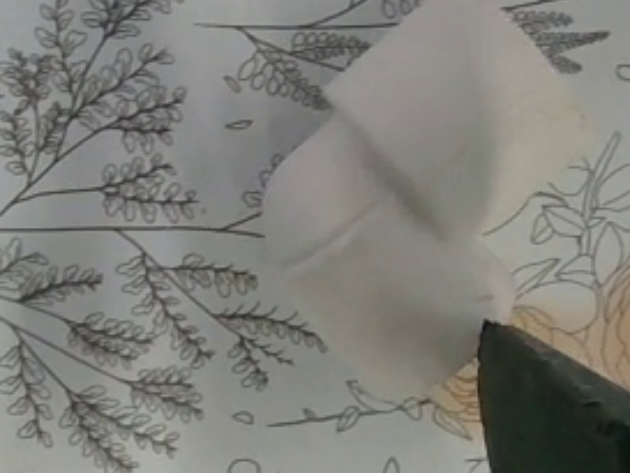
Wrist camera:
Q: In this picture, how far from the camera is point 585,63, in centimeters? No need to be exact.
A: 18 centimeters
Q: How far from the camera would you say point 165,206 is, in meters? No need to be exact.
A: 0.18 meters
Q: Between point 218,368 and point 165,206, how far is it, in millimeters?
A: 35 millimeters
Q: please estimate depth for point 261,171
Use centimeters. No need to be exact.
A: 18 centimeters
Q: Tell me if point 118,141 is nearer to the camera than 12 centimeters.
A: Nope
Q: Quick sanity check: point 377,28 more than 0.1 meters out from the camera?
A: Yep
